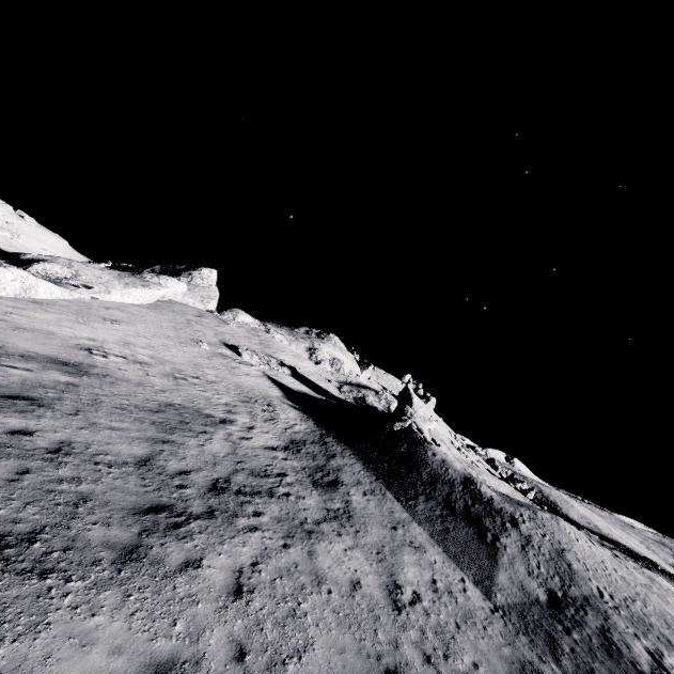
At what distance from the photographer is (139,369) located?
17.2m

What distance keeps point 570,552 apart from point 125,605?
58.5 feet

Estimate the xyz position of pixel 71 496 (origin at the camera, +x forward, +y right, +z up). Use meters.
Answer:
(7.11, -5.56, -3.34)

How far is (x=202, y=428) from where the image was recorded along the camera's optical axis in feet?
47.0

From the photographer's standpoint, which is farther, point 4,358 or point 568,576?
point 568,576

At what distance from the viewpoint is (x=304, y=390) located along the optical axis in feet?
98.3

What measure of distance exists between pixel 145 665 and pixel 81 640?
888 mm

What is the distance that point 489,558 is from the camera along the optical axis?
12637 mm

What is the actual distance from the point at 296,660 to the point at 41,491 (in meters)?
5.85

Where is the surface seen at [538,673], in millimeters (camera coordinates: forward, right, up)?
(8078, 4760, -7958)

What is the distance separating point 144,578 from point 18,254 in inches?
1192

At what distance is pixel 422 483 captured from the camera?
17.1 m

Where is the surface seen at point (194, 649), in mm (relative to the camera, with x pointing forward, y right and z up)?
(4993, -2083, -4598)

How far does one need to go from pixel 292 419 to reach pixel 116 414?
433 inches

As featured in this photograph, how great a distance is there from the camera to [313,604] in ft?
23.3

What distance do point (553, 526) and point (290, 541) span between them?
49.4ft

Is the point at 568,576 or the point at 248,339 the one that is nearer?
the point at 568,576

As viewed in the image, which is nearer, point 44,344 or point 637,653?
point 637,653

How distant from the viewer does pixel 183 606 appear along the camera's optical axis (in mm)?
5655

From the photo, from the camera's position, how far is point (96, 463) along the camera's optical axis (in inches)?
347

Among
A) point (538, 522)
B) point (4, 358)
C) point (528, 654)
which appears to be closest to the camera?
point (528, 654)

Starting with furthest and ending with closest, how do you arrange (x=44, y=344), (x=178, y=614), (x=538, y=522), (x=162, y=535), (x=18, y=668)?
(x=538, y=522)
(x=44, y=344)
(x=162, y=535)
(x=178, y=614)
(x=18, y=668)

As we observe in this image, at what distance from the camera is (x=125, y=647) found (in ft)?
15.0
